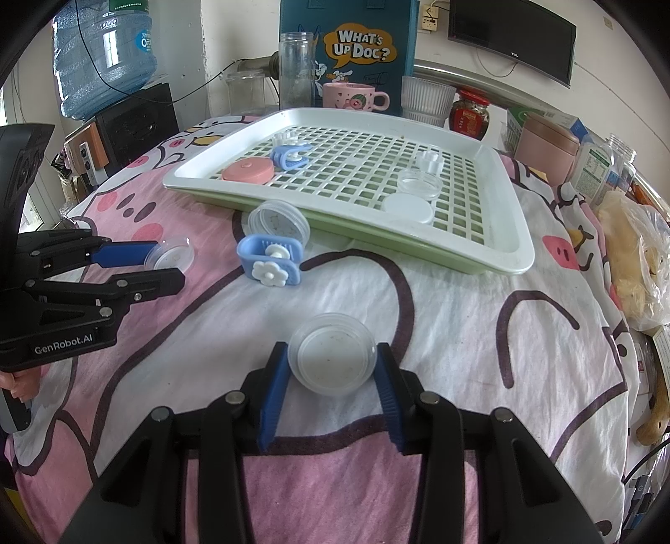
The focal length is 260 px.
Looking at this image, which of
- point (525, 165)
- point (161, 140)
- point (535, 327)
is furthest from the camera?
point (161, 140)

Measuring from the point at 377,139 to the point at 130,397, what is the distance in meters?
0.35

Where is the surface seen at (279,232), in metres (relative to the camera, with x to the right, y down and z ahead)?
(-0.034, -0.031, 0.157)

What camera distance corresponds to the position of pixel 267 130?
0.29m

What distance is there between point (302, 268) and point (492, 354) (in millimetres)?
125

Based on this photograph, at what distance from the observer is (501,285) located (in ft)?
0.50

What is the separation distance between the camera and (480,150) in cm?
25.8

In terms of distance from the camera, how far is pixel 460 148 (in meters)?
0.27

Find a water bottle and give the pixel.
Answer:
[104, 50]

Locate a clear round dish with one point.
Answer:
(332, 347)

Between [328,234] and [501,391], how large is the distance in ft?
0.49

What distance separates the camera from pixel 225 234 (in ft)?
0.59

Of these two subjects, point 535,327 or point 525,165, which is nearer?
point 535,327

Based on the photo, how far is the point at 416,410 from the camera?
0.241ft

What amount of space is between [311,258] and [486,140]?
47.7 centimetres

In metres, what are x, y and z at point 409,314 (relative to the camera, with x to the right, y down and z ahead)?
(0.042, 0.018, 0.137)

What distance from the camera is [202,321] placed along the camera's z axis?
13.0cm

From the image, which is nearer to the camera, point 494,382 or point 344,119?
point 494,382

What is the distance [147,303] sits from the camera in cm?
13.3
